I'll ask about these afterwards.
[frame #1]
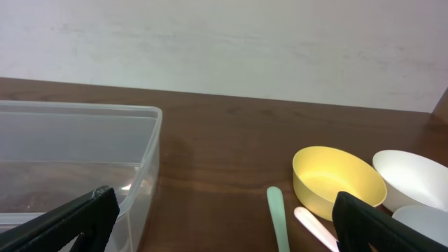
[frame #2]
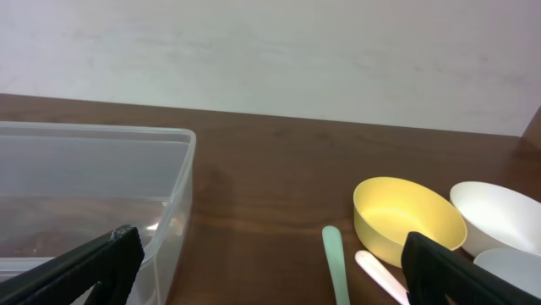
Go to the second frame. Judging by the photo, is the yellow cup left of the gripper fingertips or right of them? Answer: right
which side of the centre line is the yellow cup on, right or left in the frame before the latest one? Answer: right
